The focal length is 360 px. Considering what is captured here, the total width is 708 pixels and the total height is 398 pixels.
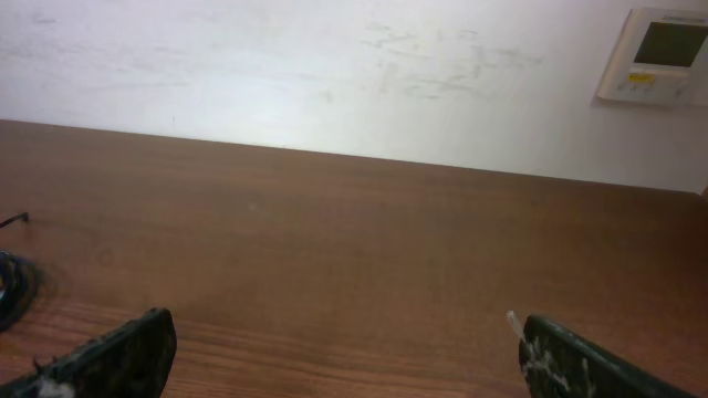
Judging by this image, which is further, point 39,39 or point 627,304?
point 39,39

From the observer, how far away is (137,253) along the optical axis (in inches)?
14.42

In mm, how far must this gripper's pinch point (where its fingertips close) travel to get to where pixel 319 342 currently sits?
215

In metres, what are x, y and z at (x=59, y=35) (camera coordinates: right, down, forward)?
(-0.466, -0.259, 0.568)

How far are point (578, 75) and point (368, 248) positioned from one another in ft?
1.425

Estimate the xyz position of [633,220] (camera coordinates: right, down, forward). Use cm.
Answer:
(41.1, 3.3, 51.7)

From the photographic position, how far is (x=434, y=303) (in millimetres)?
340

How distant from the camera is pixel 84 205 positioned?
1.422ft

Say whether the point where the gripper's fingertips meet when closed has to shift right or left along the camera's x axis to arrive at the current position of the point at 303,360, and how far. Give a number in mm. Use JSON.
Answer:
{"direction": "left", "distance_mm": 36}

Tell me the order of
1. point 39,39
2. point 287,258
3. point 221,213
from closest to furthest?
point 287,258
point 221,213
point 39,39

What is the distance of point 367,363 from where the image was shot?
0.913ft

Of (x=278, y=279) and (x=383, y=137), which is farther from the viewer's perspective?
(x=383, y=137)

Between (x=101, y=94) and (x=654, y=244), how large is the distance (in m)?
0.870

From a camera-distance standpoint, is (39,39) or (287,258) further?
(39,39)

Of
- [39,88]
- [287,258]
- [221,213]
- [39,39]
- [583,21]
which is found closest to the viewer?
[287,258]

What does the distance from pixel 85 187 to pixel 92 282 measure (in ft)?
0.668

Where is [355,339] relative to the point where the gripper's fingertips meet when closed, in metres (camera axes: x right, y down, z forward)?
(0.004, 0.083, 0.202)

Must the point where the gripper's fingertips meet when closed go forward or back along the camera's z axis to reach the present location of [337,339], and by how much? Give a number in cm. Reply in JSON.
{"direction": "forward", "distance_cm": 20.0}

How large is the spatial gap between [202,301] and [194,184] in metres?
0.228

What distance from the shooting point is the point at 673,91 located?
1.789 feet

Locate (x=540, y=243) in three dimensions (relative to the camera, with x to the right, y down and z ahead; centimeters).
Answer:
(23.4, 5.7, 44.2)

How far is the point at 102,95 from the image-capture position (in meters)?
0.611

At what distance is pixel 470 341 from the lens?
1.000ft

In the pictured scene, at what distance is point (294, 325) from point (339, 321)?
0.038 m

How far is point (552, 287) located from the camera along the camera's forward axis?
37.4 centimetres

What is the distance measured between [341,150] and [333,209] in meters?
0.188

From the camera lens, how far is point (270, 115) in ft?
1.998
